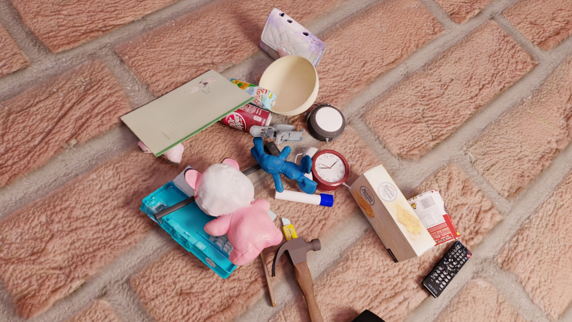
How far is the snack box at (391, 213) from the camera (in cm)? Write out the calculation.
Opposite edges: (363, 173), (419, 256)
True size ≈ 22.3 cm
Size in the image = sqrt((419 - 363)^2 + (256 - 173)^2) = 100 px
Focal length ≈ 410 px
Distance from the camera = focal length * true size / size in the image = 410 * 22.3 / 100 = 91.4 cm
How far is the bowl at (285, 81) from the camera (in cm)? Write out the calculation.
Opposite edges: (289, 55), (289, 116)
True size ≈ 14.7 cm
Size in the image = 116 - 55 = 61 px
Distance from the camera = focal length * true size / size in the image = 410 * 14.7 / 61 = 98.8 cm
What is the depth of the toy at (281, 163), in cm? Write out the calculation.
Opposite edges: (254, 137), (314, 193)
True size ≈ 17.7 cm
Size in the image = sqrt((314 - 254)^2 + (193 - 137)^2) = 82 px
Distance from the camera = focal length * true size / size in the image = 410 * 17.7 / 82 = 88.5 cm
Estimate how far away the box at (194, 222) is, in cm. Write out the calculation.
Opposite edges: (164, 184), (230, 275)
True size ≈ 23.5 cm
Size in the image = sqrt((230 - 164)^2 + (275 - 184)^2) = 112 px
Distance from the camera = focal length * true size / size in the image = 410 * 23.5 / 112 = 86.0 cm
